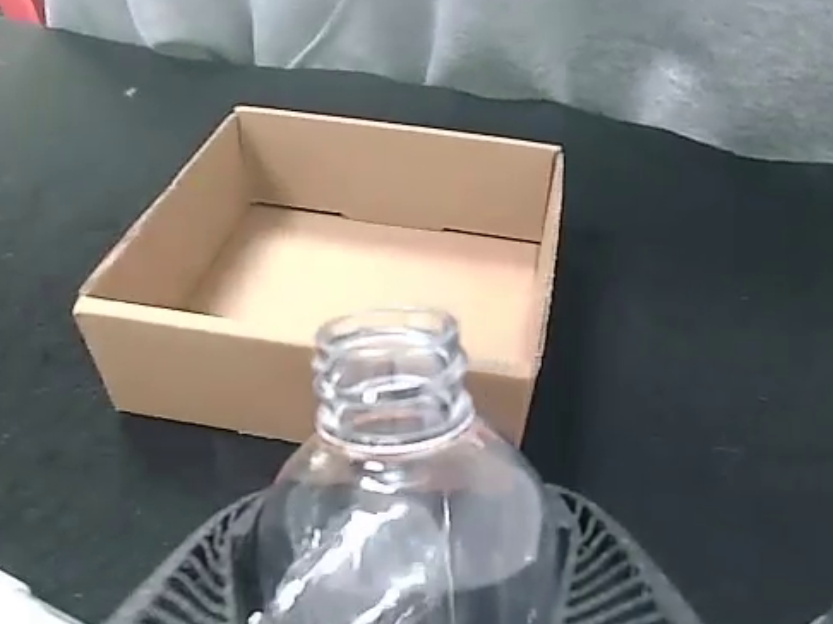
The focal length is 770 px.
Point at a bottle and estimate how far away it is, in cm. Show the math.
Location: (407, 547)
Opposite edges: (257, 552), (556, 552)
Size in pixels = 556 - 257 = 299 px
Physical size: about 4.3 cm
Depth = focal length * physical size / size in pixels = 770 * 4.3 / 299 = 11.1 cm
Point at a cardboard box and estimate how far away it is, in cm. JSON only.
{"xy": [304, 220], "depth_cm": 40.1}
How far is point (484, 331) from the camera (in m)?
0.336
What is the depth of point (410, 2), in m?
0.469
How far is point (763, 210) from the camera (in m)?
0.393
